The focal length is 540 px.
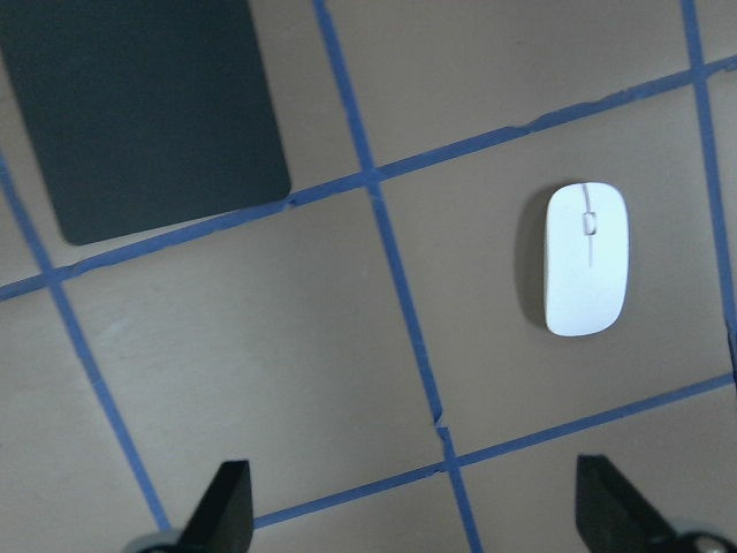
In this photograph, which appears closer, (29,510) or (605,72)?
(605,72)

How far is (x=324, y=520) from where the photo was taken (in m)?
0.442

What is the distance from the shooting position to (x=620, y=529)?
11.9 cm

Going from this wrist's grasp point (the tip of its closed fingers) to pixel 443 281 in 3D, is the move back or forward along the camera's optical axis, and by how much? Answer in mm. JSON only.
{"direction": "forward", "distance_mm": 238}

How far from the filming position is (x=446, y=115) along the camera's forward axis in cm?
37.0

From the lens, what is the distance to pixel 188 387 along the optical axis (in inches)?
16.09

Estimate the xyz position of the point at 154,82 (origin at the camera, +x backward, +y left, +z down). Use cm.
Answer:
(-35.5, 14.3, -12.9)

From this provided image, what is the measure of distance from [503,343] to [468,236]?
9.0 cm

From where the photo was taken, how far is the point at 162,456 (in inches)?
16.58

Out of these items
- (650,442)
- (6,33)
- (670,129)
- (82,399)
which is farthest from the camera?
(650,442)

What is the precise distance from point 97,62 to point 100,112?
31 mm

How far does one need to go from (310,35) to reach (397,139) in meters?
0.089

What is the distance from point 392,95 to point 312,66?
0.185 feet

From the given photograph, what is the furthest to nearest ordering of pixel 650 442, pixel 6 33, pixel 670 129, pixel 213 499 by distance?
pixel 650 442 > pixel 670 129 > pixel 6 33 > pixel 213 499

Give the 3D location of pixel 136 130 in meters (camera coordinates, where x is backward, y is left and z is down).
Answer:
(-0.362, 0.158, -0.098)

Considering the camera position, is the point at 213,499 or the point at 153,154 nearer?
the point at 213,499

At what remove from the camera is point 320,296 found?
39.7 cm

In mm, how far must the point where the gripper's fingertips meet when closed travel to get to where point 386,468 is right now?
291

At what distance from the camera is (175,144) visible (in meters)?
0.365

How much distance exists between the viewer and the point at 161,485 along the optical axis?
0.427m

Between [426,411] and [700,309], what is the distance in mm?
226

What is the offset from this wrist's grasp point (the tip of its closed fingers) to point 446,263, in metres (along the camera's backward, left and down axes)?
(-0.235, -0.044, -0.067)

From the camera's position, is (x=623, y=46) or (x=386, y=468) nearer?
(x=623, y=46)

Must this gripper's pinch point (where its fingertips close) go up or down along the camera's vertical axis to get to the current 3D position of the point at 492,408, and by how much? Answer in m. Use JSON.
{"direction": "down", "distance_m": 0.047}

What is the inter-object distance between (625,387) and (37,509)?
48.1 cm

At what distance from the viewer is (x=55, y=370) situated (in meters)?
0.400

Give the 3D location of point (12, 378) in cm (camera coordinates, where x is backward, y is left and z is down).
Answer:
(-40.0, 26.9, 7.6)
